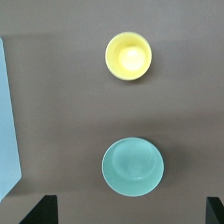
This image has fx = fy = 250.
how far is the bowl seen at (133,166) off the gripper centerline, left or right? Should be 2.4 centimeters to the left.
From the tips of the fingers, how far forward along the approach axis is the cup seen at (128,56)? Around 33.7 centimeters to go.
If the end effector travels 20 centimeters straight along where it's pointed, does it stop short of the bowl seen at (133,166)? Yep
What left/right and up/down correction puts the cup seen at (128,56) dead ahead of the jaws? Adjust 3.0 centimeters to the left and 13.0 centimeters up.
